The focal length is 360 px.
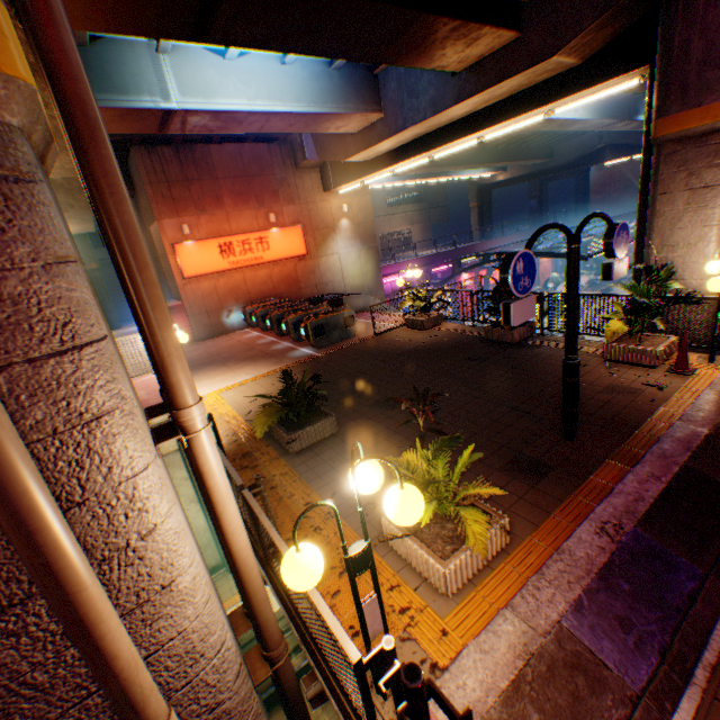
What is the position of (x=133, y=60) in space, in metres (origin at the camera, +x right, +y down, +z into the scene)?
(-5.68, -7.51, 9.02)

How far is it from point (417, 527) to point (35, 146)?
14.9 feet

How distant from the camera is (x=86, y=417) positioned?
6.22 feet

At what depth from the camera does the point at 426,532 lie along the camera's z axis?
409 centimetres

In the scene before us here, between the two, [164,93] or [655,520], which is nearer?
[655,520]

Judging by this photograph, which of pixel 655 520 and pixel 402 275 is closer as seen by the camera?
pixel 655 520

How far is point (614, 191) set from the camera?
43.1 meters

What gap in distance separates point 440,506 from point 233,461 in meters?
4.49

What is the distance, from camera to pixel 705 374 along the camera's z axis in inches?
279

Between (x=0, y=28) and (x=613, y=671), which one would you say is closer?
(x=0, y=28)

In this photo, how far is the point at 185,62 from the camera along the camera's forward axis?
31.6 feet

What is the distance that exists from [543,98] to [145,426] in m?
12.9

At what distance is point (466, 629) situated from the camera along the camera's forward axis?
3445mm

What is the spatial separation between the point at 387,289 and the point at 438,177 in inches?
620

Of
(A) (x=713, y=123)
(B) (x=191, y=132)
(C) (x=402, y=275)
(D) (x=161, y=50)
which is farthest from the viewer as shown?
(C) (x=402, y=275)

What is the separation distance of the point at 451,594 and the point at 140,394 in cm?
969

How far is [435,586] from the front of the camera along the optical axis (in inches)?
154

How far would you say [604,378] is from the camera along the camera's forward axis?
7605 millimetres

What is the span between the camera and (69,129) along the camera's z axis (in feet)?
6.51

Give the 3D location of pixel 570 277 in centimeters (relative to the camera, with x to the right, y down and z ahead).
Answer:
(296, -116, 505)

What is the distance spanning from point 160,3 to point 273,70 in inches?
238

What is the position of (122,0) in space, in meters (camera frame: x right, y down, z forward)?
(-3.65, -5.51, 5.52)

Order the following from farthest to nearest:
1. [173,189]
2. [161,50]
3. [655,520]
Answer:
[173,189] > [161,50] > [655,520]
